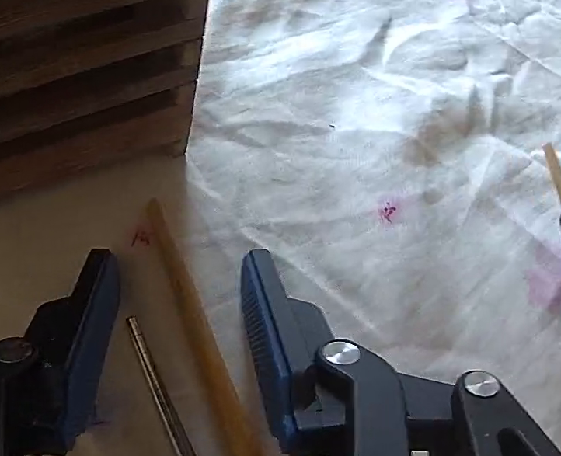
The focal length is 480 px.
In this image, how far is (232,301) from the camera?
0.129 m

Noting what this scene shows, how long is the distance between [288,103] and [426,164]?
5.3 centimetres

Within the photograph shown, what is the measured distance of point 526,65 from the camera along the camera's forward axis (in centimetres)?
19.8

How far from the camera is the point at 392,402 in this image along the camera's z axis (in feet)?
0.243

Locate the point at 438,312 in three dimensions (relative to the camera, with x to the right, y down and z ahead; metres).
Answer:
(0.050, 0.027, 0.143)

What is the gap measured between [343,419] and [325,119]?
10.8cm

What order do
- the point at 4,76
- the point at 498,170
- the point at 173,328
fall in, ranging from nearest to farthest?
the point at 4,76
the point at 173,328
the point at 498,170

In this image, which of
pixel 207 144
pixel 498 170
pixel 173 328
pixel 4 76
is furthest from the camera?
pixel 498 170

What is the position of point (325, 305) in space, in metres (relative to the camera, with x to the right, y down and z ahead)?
(0.013, 0.022, 0.135)

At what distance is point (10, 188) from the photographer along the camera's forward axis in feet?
0.370

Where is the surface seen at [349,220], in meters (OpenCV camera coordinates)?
(0.021, -0.002, 0.147)

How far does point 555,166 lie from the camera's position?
0.585 ft

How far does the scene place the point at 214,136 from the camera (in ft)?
0.481

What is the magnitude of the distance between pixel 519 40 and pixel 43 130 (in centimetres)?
21.6

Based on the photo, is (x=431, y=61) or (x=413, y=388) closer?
(x=413, y=388)

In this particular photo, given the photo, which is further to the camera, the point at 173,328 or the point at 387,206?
the point at 387,206

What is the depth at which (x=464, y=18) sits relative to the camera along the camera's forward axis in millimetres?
200

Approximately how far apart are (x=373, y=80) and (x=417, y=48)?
3.1cm

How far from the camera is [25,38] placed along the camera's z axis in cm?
7.4

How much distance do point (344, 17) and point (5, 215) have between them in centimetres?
14.7

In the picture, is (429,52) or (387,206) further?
(429,52)

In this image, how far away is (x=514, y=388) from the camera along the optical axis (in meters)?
0.139

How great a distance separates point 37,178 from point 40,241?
0.060 ft
